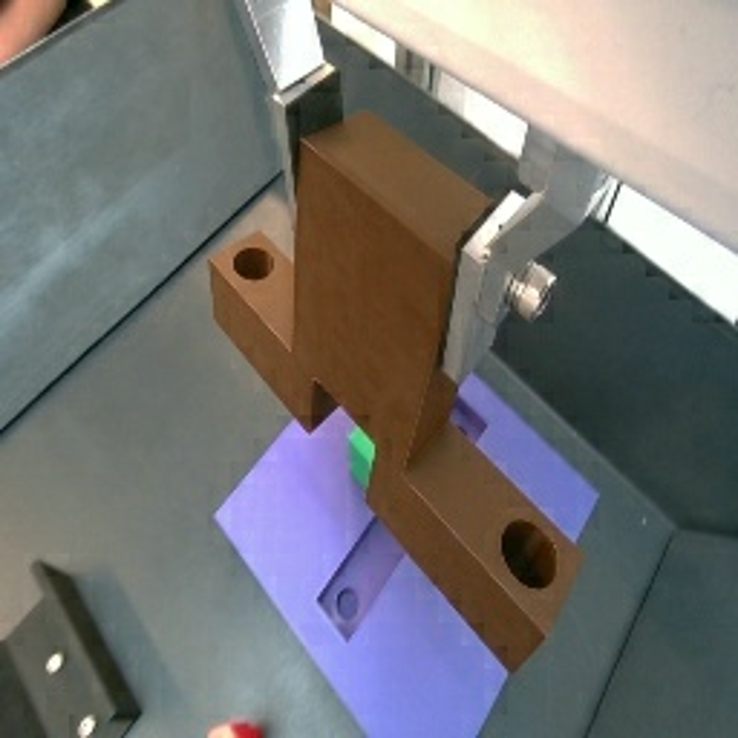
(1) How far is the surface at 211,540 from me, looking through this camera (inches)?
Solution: Close to 16.4in.
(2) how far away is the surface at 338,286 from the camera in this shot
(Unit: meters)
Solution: Around 0.149m.
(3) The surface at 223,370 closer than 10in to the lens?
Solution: no
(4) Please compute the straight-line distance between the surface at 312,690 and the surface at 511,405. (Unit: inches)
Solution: Just about 11.0in.
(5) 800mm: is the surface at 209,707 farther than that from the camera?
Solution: no
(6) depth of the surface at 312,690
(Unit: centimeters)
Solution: It's roughly 37.2cm from the lens.
